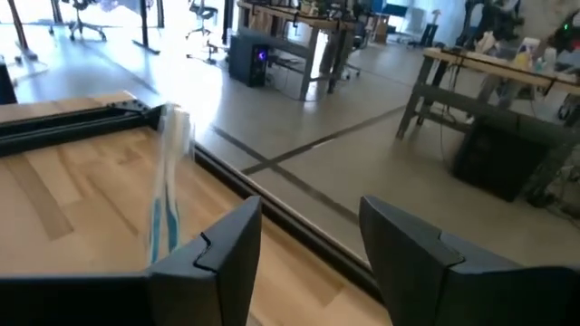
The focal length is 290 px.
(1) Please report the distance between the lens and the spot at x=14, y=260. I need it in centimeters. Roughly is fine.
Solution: Maybe 28 centimeters.
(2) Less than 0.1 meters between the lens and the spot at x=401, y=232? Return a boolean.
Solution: true
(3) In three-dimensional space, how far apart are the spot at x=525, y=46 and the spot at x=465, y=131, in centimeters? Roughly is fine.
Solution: Approximately 74 centimeters.
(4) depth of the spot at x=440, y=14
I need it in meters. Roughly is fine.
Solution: The spot at x=440, y=14 sits about 4.21 meters away.
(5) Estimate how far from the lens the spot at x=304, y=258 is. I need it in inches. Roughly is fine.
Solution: About 14 inches.
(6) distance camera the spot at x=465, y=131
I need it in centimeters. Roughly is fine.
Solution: The spot at x=465, y=131 sits about 253 centimeters away.
